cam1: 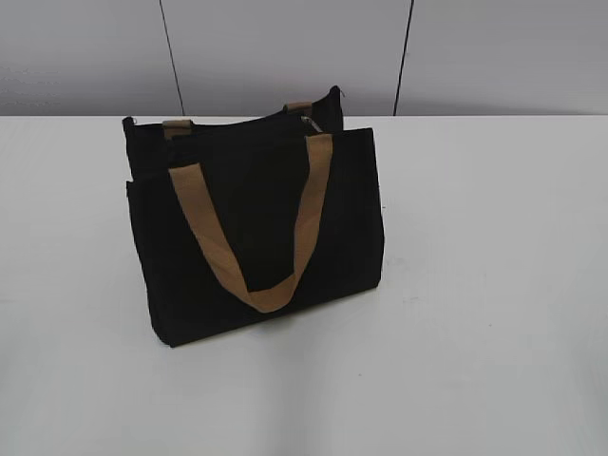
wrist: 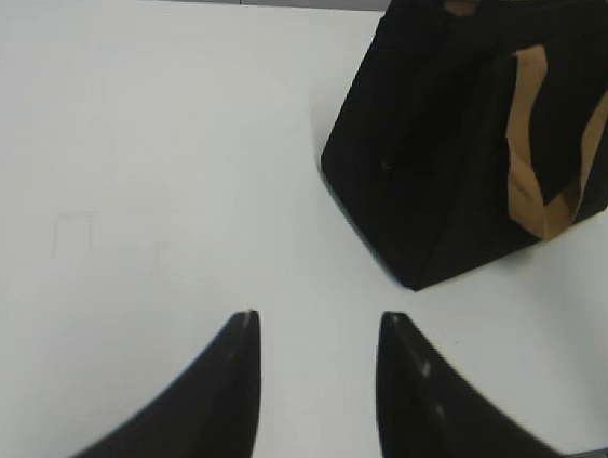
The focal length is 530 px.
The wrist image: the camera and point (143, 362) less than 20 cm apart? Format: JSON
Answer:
{"answer": false}
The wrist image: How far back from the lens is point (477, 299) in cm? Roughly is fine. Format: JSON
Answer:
{"answer_cm": 40}
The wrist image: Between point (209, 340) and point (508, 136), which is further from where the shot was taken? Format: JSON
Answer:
{"answer": "point (209, 340)"}
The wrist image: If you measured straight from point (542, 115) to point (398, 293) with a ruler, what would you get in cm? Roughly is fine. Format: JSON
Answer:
{"answer_cm": 16}
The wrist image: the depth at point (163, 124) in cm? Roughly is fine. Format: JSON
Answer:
{"answer_cm": 50}
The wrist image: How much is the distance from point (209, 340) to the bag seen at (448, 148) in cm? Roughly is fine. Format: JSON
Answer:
{"answer_cm": 20}
